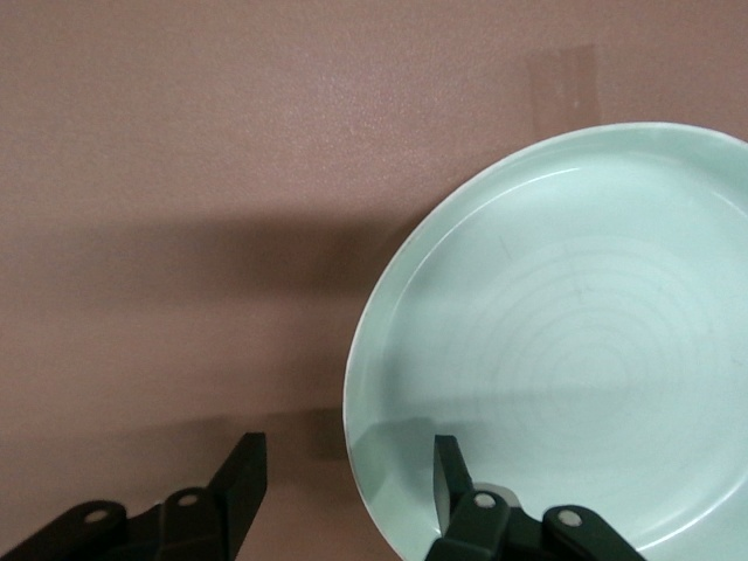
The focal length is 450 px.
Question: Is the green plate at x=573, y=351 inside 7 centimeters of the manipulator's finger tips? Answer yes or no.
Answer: no

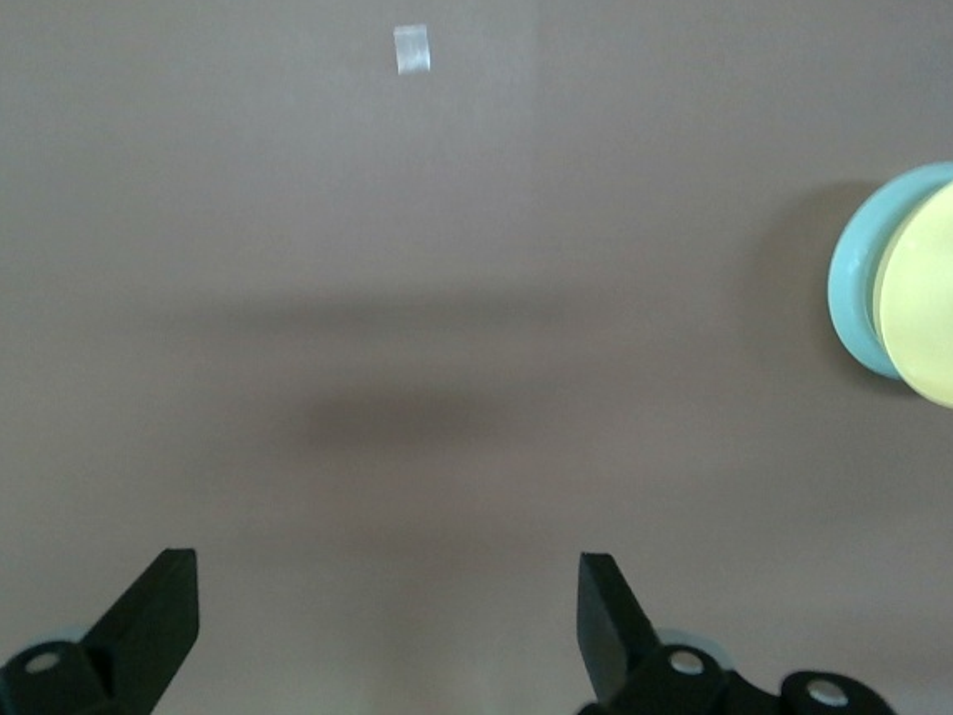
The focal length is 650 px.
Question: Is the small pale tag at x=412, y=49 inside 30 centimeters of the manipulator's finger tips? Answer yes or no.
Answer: no

